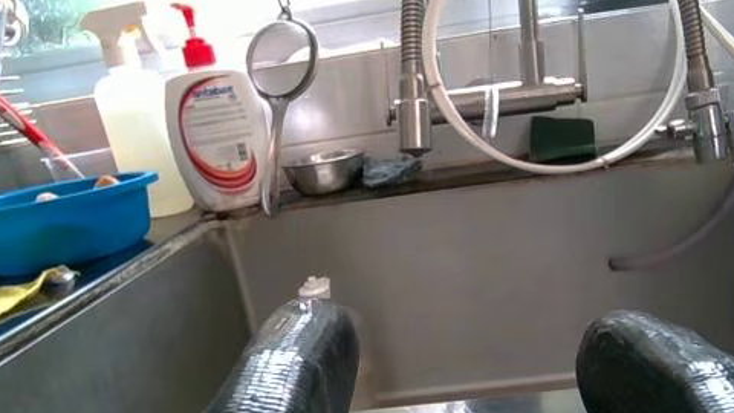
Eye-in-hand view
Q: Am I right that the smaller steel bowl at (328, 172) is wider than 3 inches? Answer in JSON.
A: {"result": false}
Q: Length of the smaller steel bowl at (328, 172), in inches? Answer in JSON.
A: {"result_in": 2.8}
